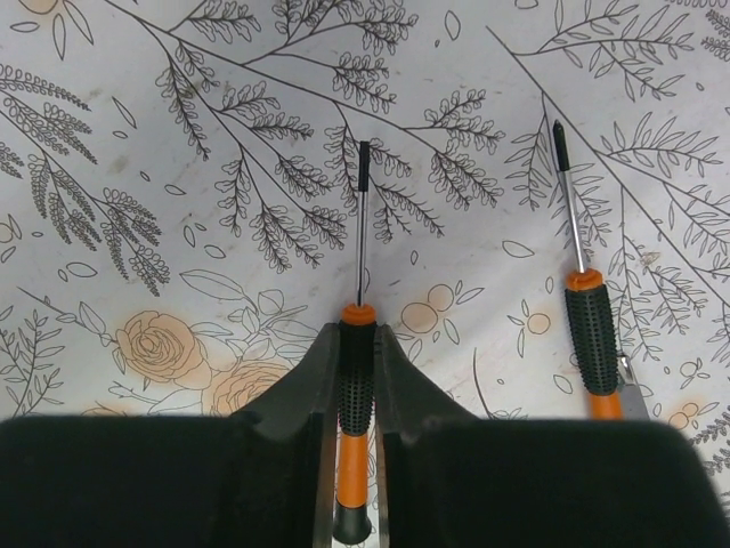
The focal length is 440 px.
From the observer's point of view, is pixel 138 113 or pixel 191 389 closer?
pixel 138 113

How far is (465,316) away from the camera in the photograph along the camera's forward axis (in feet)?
0.489

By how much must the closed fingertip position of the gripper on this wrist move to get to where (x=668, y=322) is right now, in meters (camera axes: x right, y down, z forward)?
(0.110, -0.004, 0.006)

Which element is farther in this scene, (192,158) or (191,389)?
(191,389)

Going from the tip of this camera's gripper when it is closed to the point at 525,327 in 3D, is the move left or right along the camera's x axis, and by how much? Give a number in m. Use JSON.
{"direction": "right", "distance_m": 0.058}

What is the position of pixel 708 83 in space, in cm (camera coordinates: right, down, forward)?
(9.9, -5.7, 12.7)

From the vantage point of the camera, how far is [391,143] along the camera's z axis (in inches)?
5.02

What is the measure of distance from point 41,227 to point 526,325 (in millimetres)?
155

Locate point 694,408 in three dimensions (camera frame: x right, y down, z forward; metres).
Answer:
(0.126, 0.050, 0.170)

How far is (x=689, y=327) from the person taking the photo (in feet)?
0.514

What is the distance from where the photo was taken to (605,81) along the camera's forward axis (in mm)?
125

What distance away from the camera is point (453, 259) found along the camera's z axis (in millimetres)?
141

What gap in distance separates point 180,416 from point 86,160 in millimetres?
119

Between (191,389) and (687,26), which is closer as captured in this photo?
(687,26)

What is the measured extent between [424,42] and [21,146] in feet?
0.375

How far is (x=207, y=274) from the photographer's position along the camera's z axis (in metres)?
0.138

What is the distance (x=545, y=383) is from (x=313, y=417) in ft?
0.372

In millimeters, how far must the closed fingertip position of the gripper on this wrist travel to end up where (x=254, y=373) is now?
37

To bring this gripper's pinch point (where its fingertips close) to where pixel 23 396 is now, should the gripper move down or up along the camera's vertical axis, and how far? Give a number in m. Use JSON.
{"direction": "down", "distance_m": 0.021}

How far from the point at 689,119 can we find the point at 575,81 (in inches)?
1.51

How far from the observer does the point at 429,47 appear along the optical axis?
0.391 feet

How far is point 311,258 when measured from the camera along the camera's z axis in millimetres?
138

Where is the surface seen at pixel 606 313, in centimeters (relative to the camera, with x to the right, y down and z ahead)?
(7.6, 1.1, 14.0)

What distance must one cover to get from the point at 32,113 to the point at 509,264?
14.4 cm

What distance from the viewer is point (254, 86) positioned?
12.0cm
